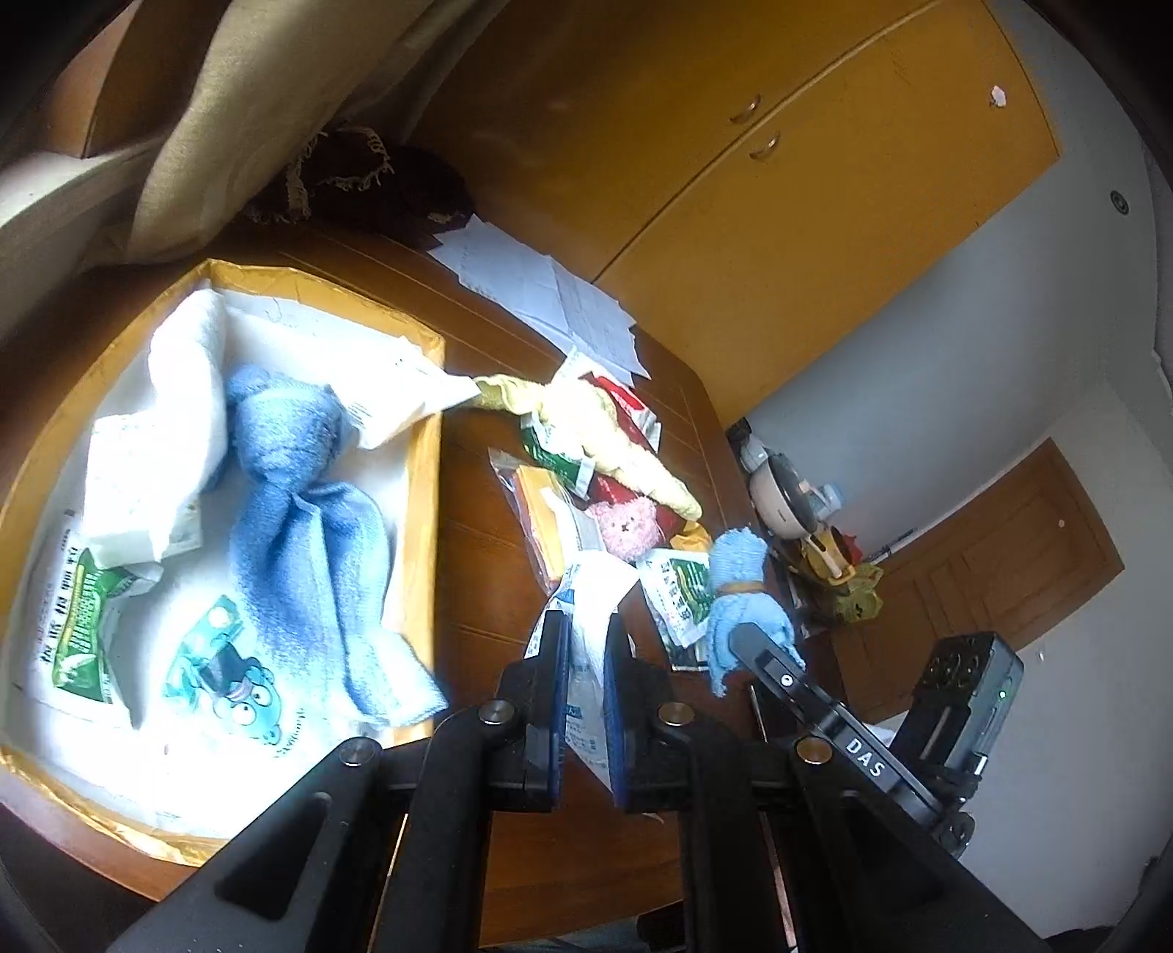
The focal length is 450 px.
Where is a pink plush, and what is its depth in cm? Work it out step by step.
Position in the image: (629, 527)
Opposite edges: (619, 503), (644, 552)
Size in the image = sqrt((644 - 619)^2 + (552 - 503)^2) = 55 px
Actual size: about 4.0 cm
Depth = focal length * actual size / size in the image = 450 * 4.0 / 55 = 32.7 cm
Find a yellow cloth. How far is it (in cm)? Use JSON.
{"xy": [576, 405], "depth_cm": 32.9}
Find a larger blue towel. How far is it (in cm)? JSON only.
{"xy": [307, 544], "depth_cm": 17.6}
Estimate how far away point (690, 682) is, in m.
0.330
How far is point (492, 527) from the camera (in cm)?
28.6
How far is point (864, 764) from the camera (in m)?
0.134
